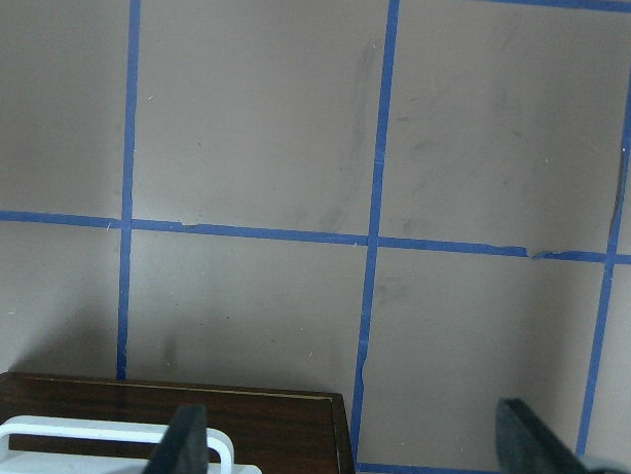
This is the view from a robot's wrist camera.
(1) the spot at pixel column 166, row 446 vs the spot at pixel column 595, row 335, which is further away
Solution: Depth comparison of the spot at pixel column 166, row 446 and the spot at pixel column 595, row 335: the farther is the spot at pixel column 595, row 335.
(2) How far away does the spot at pixel column 264, row 327 sit from the point where this was shot?
Solution: The spot at pixel column 264, row 327 lies at roughly 485 mm from the camera.
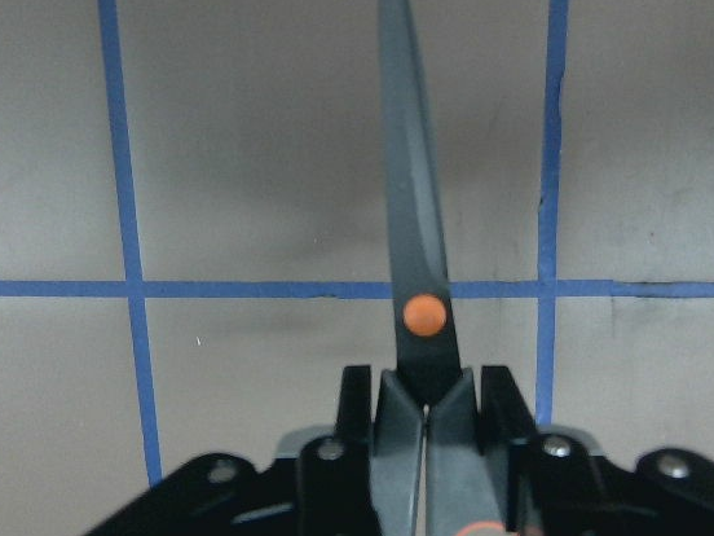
(3) the spot at pixel column 421, row 97 vs the spot at pixel column 10, row 20, which is further away
Solution: Depth comparison of the spot at pixel column 421, row 97 and the spot at pixel column 10, row 20: the farther is the spot at pixel column 10, row 20.
(4) How far away does the spot at pixel column 260, row 487 sit from the point where this was shot?
Solution: The spot at pixel column 260, row 487 lies at roughly 104 mm from the camera.
